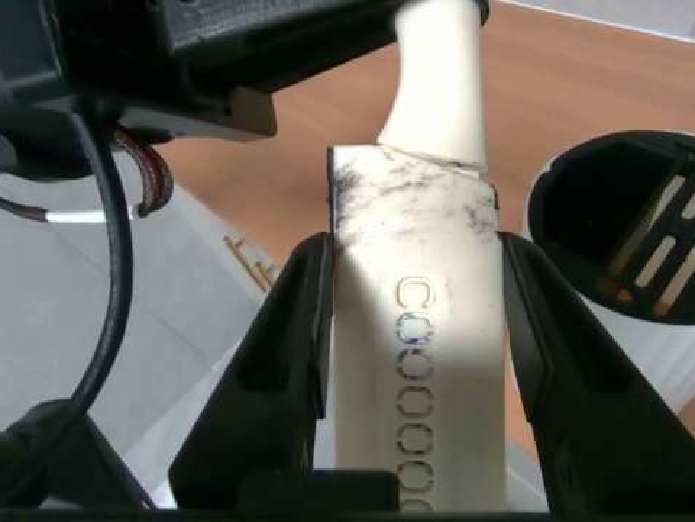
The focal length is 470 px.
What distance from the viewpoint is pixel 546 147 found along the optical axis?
57.6 cm

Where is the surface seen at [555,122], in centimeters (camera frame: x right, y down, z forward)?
(27.4, -18.3, 60.2)

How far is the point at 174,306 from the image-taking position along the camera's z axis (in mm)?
1219

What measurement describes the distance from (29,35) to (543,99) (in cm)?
63.7

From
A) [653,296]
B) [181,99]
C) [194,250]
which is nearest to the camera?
[181,99]

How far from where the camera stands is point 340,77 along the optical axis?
800mm

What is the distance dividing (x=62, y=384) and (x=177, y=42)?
46.24 inches

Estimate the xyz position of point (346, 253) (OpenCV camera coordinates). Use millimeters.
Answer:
(0, -2, 136)

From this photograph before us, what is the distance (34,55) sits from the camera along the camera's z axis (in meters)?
0.14

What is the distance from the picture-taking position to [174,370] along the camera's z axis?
1.32 meters

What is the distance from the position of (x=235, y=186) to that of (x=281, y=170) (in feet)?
0.24

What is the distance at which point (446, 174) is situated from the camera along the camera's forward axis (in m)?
0.13

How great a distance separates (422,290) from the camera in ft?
0.41

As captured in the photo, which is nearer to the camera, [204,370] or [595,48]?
[595,48]

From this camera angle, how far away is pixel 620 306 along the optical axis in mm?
233

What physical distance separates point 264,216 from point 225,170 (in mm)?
141

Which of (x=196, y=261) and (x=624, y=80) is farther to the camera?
(x=196, y=261)

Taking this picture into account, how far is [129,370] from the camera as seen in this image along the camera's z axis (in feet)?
4.00

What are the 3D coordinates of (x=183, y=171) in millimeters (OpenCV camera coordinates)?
(-254, -139, 753)

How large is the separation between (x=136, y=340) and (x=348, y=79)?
2.691 ft

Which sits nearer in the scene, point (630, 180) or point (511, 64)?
point (630, 180)

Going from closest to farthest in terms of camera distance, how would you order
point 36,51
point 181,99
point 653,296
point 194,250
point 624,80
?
point 36,51, point 181,99, point 653,296, point 624,80, point 194,250

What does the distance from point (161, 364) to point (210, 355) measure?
0.469 ft
